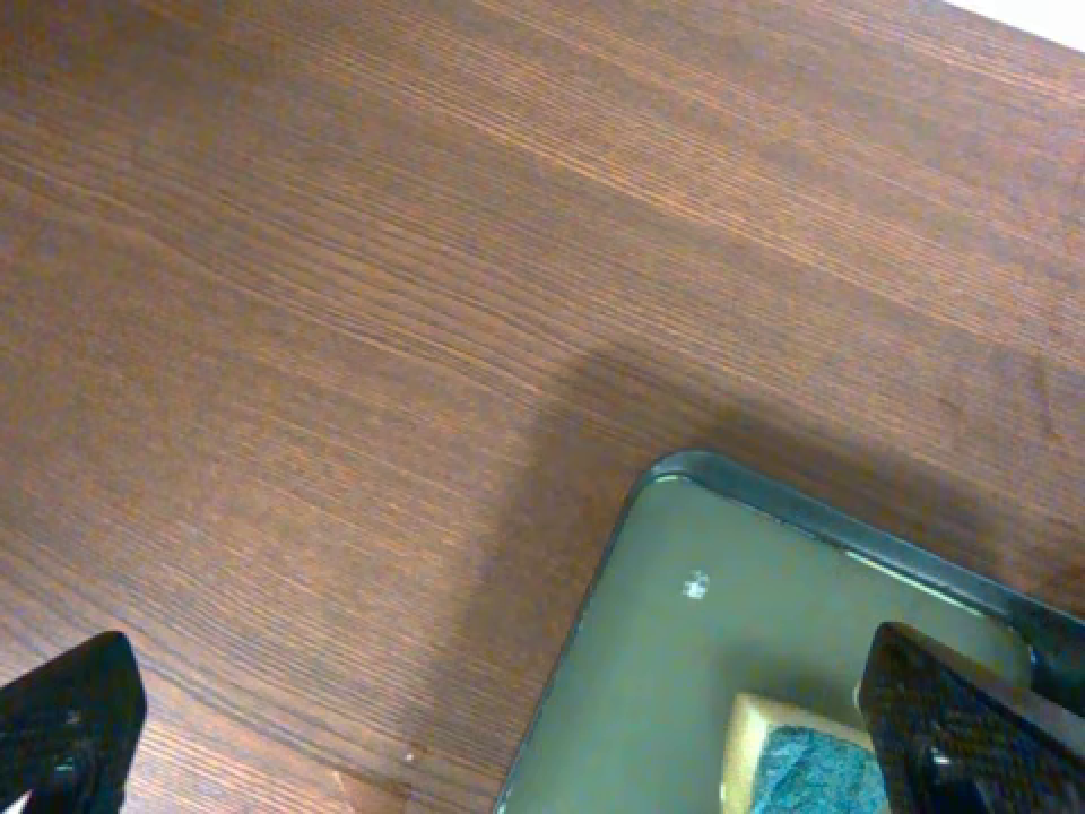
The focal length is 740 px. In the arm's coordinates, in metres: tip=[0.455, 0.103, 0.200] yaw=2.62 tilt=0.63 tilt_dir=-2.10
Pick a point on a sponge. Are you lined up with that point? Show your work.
Sponge: pixel (801, 767)
Spot straight below the gripper: (503, 578)
Error right in the image ≈ 0.107 m
Error up in the image ≈ -0.063 m
Image right, in the arm's axes = (cos(yaw), sin(yaw)) = (cos(2.62), sin(2.62)) = (-0.867, 0.498)
Image up, in the arm's axes = (-sin(yaw), cos(yaw)) = (-0.498, -0.867)
Move = error right × image right + error up × image up = 0.107 × (-0.867, 0.498) + (-0.063) × (-0.498, -0.867) = (-0.061, 0.108) m
Goal = tip + move = (0.455, 0.103) + (-0.061, 0.108) = (0.394, 0.211) m
Length of the move = √((-0.061)² + 0.108²) = 0.124 m
Lined up (within 0.02 m)? 0.124 ≥ 0.02, so no
